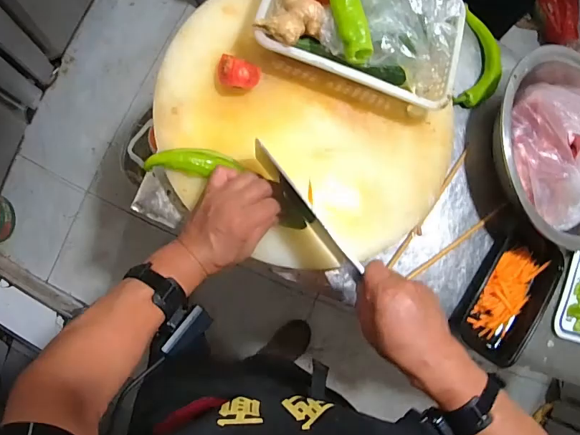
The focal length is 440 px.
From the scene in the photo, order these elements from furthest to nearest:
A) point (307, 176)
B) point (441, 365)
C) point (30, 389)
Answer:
point (307, 176) > point (441, 365) > point (30, 389)

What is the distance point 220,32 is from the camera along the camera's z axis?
0.544 m

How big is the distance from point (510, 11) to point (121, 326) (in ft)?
3.314

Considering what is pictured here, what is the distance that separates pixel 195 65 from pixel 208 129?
0.288 ft

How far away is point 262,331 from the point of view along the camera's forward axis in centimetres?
128.7

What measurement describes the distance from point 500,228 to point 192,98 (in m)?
0.482

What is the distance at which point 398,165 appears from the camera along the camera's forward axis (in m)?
0.578

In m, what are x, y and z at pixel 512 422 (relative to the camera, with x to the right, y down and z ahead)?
(0.222, 0.206, 0.362)

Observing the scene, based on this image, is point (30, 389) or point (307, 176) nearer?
point (30, 389)

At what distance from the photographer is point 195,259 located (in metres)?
0.474

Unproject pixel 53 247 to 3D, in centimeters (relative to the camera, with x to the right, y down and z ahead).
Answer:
(-76.5, 11.3, 129.2)

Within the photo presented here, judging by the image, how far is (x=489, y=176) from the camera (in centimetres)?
65.3

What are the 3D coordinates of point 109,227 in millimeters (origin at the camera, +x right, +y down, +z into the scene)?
(-569, 39, 1315)

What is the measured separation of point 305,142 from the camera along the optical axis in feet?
1.854

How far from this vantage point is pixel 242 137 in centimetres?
55.2

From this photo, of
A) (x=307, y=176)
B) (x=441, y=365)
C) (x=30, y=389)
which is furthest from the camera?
(x=307, y=176)

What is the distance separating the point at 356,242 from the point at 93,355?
1.126 feet

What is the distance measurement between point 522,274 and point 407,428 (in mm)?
366

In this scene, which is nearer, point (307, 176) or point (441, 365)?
point (441, 365)

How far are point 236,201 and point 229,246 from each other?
0.161 ft

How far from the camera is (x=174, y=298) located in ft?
1.453

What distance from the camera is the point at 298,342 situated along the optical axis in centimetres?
131.7
